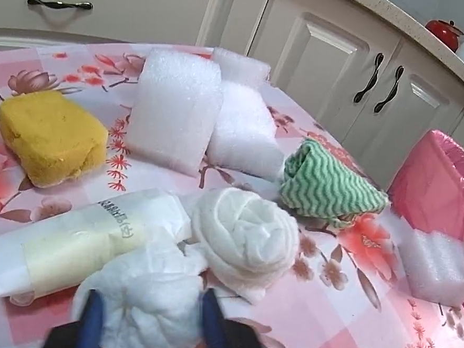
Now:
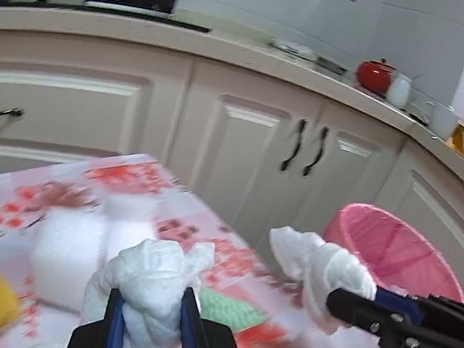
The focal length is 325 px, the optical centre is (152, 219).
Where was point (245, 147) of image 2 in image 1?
[322, 70]
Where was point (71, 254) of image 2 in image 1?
[186, 84]
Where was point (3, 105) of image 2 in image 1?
out of view
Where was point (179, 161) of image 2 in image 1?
hidden
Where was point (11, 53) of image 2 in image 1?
out of view
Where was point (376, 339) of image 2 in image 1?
out of view
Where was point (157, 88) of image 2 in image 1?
out of view
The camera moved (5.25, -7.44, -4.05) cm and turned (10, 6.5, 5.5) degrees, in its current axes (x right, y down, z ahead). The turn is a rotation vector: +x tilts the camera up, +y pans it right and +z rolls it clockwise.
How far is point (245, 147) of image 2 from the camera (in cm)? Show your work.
Match in image 1: (322, 70)
Lens distortion: too large to triangulate
Estimated depth ≈ 65.6 cm
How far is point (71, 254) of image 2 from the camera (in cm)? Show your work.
Match in image 1: (186, 84)
Lens distortion: too large to triangulate
Estimated depth ≈ 23.5 cm
